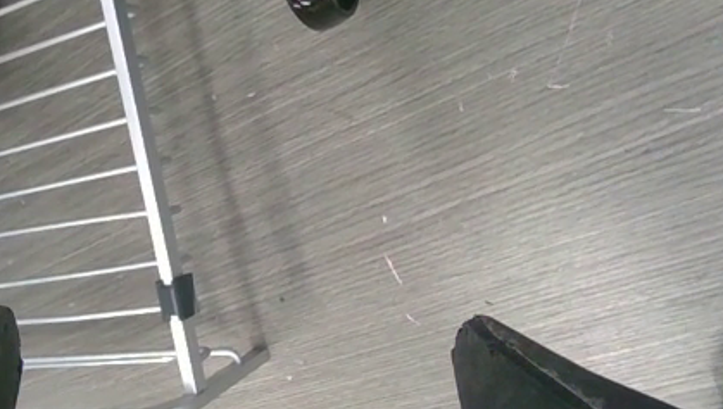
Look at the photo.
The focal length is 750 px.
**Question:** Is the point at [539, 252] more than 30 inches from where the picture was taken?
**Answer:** No.

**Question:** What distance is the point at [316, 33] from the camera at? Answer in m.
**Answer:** 0.359 metres.

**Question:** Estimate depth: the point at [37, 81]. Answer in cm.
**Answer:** 41.9 centimetres.

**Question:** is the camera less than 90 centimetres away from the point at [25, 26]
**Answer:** Yes.

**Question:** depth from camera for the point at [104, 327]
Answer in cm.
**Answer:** 43.3 centimetres.

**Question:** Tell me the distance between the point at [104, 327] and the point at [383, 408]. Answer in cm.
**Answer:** 17.7 centimetres.

